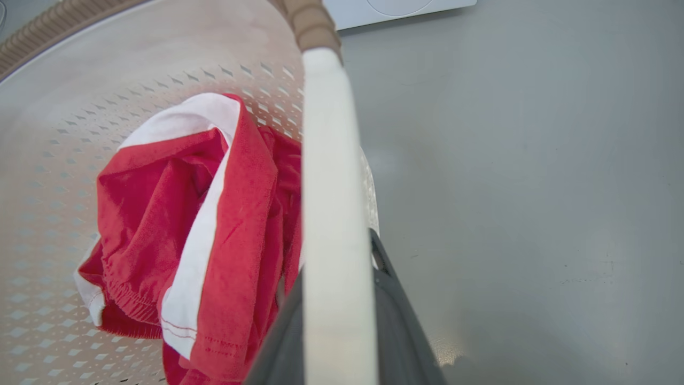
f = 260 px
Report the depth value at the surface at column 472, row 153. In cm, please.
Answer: 35.5 cm
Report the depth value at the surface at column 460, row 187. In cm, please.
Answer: 34.9 cm
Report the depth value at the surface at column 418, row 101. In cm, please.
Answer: 38.7 cm
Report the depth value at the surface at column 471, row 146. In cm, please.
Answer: 35.7 cm
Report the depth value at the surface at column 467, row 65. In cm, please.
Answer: 37.5 cm
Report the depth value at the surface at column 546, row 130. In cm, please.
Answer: 33.4 cm
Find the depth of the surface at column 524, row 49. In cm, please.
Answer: 35.6 cm
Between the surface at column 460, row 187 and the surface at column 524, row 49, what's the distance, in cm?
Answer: 21.7 cm
